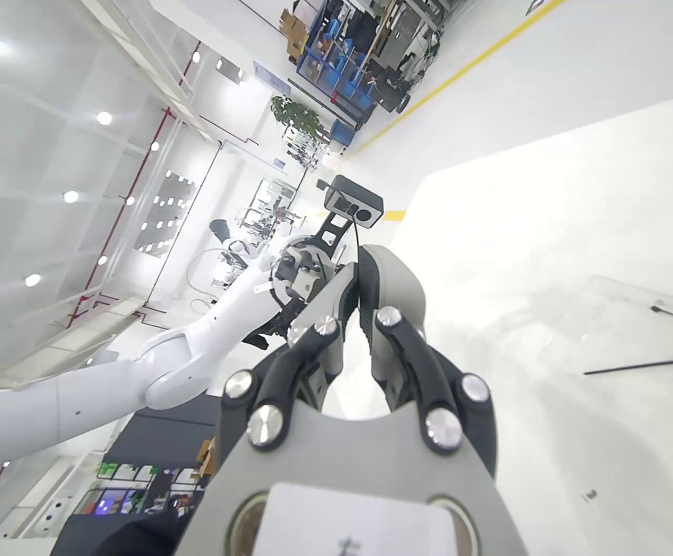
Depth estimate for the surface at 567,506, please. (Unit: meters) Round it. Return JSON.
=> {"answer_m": 0.2}
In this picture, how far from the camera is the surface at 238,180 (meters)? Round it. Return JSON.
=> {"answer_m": 6.0}
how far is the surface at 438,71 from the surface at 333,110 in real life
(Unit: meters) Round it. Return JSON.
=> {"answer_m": 2.6}
